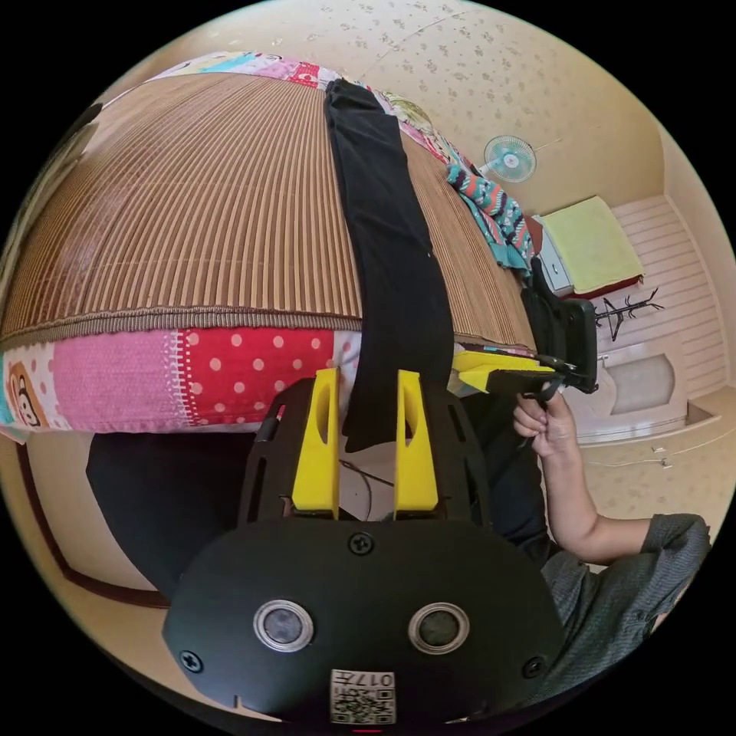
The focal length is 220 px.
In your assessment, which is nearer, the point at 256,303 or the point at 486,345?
the point at 256,303

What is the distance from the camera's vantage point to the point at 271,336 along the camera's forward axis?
144 mm

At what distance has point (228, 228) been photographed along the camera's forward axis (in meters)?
0.129

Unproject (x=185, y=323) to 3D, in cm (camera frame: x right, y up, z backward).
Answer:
(-12.3, 3.6, -10.9)

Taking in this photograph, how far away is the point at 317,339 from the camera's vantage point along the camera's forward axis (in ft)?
0.540

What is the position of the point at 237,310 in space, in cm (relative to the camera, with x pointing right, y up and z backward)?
(-9.2, 4.6, -12.8)

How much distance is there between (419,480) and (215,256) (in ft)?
0.630

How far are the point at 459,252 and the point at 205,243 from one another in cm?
45.1

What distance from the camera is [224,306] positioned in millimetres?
123

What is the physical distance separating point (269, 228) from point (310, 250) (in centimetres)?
4.3

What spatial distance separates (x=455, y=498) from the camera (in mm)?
62

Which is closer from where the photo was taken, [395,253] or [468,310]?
[395,253]

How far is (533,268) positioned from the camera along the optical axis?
2.250 feet

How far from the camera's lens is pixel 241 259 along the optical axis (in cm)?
13.3

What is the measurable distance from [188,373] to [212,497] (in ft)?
0.343

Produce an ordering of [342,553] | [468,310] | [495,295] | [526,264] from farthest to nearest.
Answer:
[526,264] > [495,295] > [468,310] > [342,553]

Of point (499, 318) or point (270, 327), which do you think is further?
point (499, 318)

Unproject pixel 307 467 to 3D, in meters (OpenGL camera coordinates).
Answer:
(-0.023, -0.032, -0.071)

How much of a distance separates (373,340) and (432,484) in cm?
14.4

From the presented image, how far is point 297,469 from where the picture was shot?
0.070 m

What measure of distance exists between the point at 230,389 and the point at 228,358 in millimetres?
22

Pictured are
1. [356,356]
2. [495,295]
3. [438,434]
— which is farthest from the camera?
[495,295]

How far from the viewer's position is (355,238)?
0.198 m
